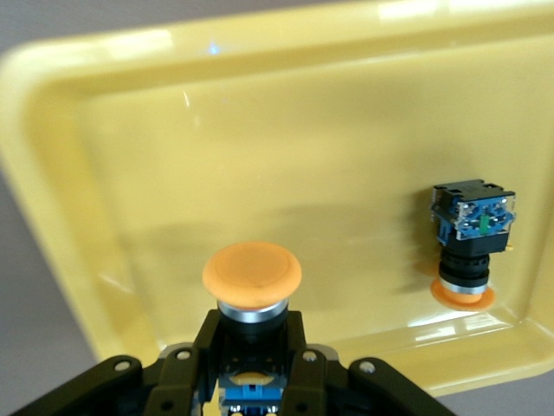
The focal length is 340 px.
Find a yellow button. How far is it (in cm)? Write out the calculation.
Location: (253, 275)
Edges: (202, 275), (300, 275)
Span in the image = 300 − 202 = 98 px
Actual span ≈ 3.8 cm
Distance = focal length × actual span ÷ span in the image = 340 × 3.8 ÷ 98 = 13.2 cm
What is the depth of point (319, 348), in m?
0.12
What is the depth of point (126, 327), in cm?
20.4
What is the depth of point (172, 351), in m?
0.12
